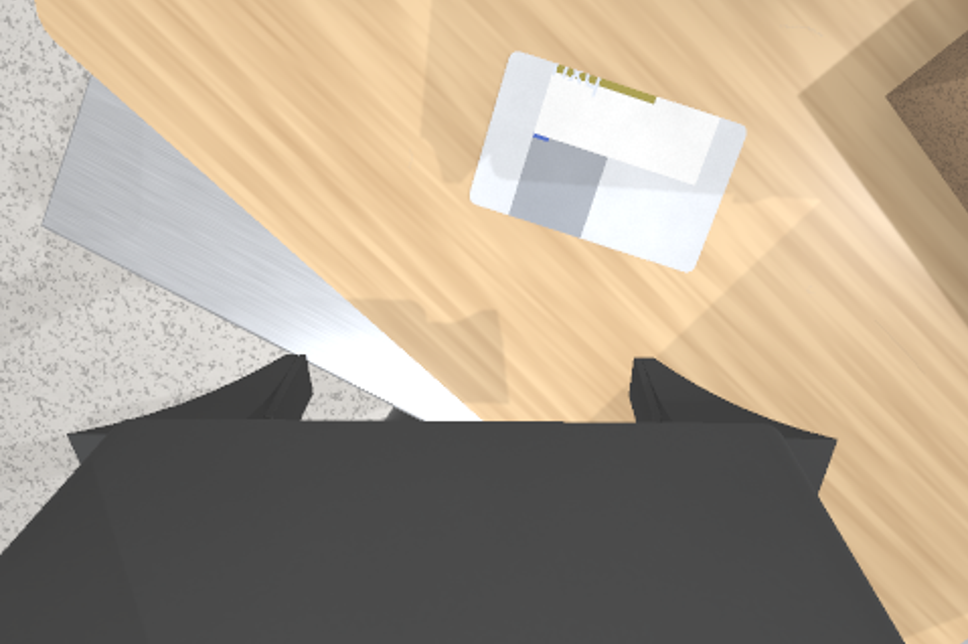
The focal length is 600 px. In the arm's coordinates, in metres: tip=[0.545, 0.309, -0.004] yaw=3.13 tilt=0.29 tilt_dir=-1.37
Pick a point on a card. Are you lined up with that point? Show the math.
Card: pixel (604, 163)
Going straight down, the gripper lands at: (493, 317)
Gap right in the image ≈ 0.038 m
Gap up in the image ≈ 0.057 m
Image right, in the arm's axes = (cos(yaw), sin(yaw)) = (cos(3.13), sin(3.13)) = (-1.000, 0.012)
Image up, in the arm's axes = (-sin(yaw), cos(yaw)) = (-0.012, -1.000)
Move = gap right × image right + gap up × image up = 0.038 × (-1.000, 0.012) + 0.057 × (-0.012, -1.000) = (-0.039, -0.057) m
Target = tip + move = (0.545, 0.309) + (-0.039, -0.057) = (0.506, 0.252) m
Distance to move = √((-0.039)² + (-0.057)²) = 0.069 m
Lined up (within 0.02 m)? 0.069 ≥ 0.02, so no
